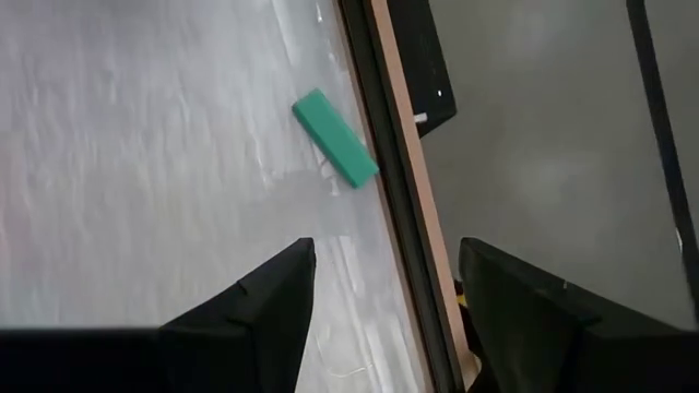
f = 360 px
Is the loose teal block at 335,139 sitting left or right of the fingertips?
left
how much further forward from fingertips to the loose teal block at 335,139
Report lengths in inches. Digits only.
6.6
